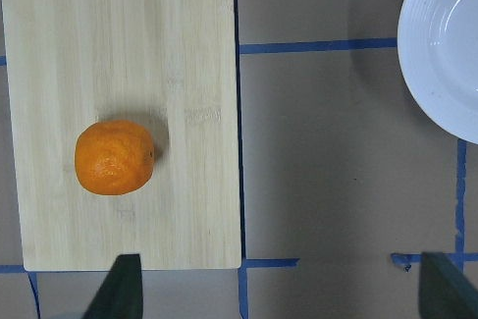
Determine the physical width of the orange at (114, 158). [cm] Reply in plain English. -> Probably around 7.5cm.
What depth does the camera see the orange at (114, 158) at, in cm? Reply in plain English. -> Maybe 42.4cm.
